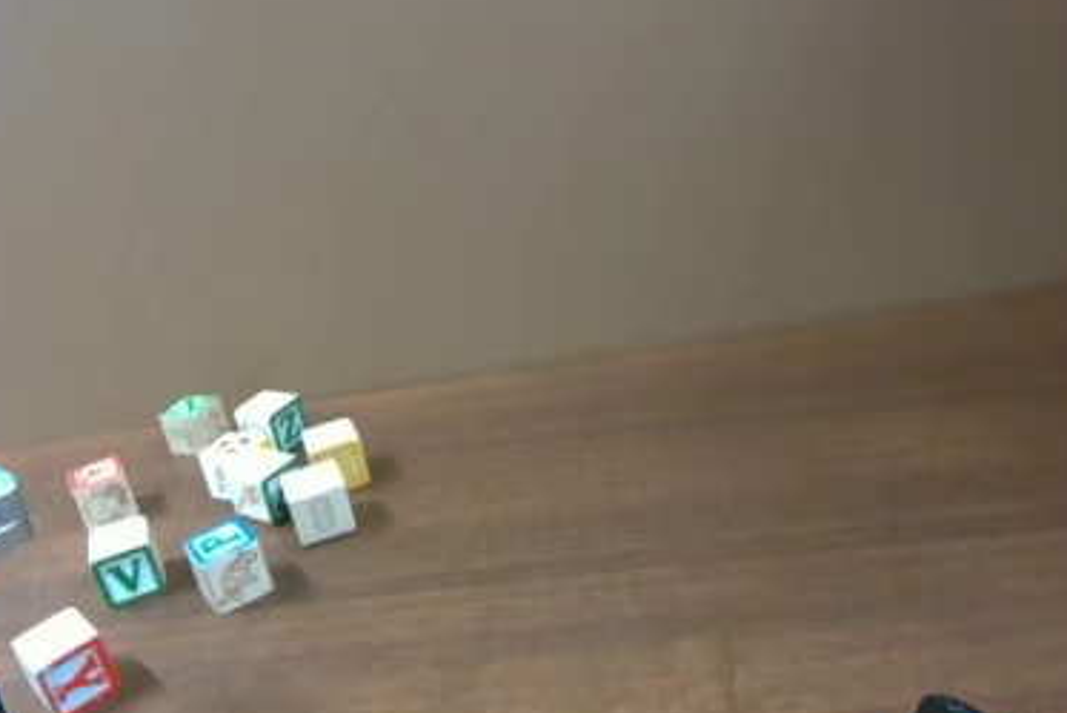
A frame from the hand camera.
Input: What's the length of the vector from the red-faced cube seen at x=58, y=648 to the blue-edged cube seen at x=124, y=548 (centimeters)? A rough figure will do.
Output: 8
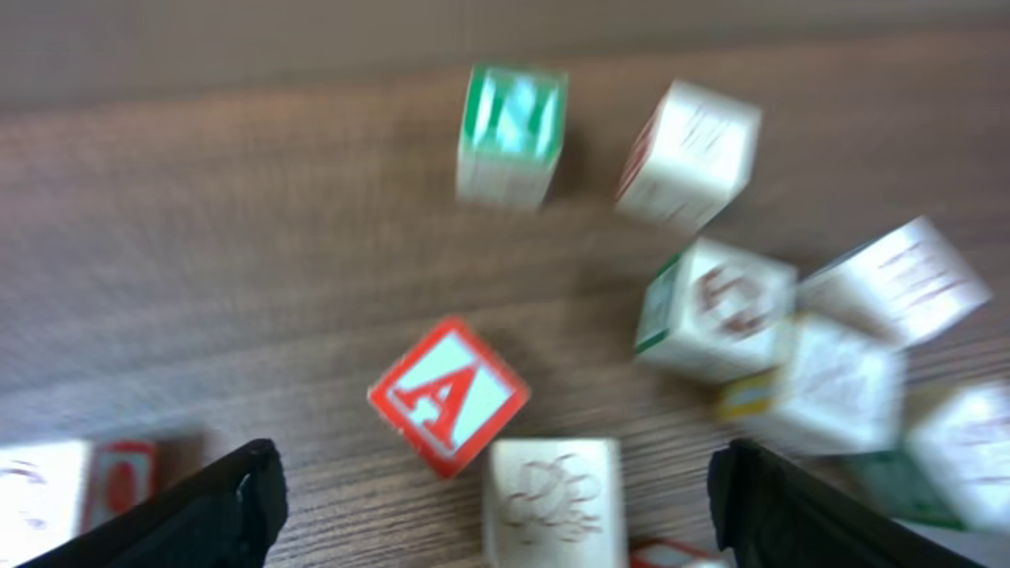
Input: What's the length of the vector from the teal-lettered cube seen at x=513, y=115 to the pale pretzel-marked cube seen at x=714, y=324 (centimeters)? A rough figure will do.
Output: 9
